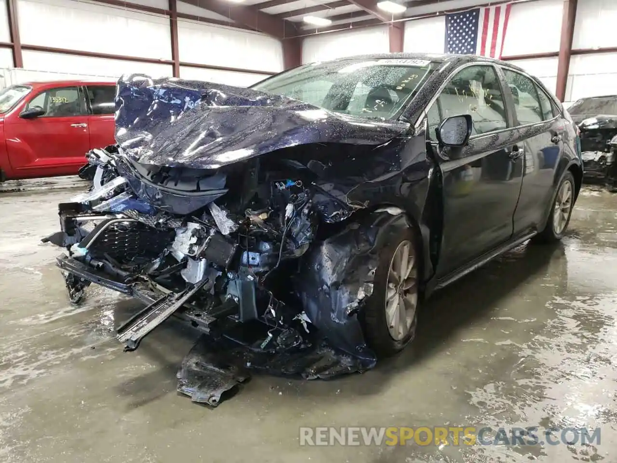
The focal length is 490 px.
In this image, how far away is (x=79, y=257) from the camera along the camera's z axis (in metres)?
2.73

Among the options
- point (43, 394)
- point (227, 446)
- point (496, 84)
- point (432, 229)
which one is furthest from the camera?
point (496, 84)

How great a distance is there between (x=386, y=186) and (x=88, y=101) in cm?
715

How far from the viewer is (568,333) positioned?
2.83m

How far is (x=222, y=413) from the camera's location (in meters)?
2.02

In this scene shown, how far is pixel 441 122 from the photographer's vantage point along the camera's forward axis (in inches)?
102

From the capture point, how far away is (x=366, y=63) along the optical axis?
3113mm

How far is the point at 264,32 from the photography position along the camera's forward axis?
17.7m

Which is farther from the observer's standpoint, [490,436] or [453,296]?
[453,296]

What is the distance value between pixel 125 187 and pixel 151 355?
3.13 feet

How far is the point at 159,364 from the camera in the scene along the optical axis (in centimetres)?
242

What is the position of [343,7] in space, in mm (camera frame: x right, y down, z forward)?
(1142, -7301, 15984)

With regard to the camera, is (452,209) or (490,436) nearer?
(490,436)

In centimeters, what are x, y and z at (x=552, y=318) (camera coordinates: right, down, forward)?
(151, 54, 303)

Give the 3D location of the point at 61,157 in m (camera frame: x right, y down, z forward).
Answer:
(-3.87, -1.16, 7.67)

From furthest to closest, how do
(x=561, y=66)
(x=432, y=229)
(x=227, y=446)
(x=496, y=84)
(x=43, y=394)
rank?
(x=561, y=66) > (x=496, y=84) > (x=432, y=229) > (x=43, y=394) > (x=227, y=446)

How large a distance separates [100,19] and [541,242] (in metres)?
13.3

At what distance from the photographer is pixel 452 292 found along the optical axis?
344 cm

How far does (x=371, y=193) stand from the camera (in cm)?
223

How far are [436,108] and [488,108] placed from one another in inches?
26.3

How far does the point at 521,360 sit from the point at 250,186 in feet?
5.40

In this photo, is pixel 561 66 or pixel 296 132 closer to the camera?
pixel 296 132

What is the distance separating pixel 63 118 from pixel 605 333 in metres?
7.68
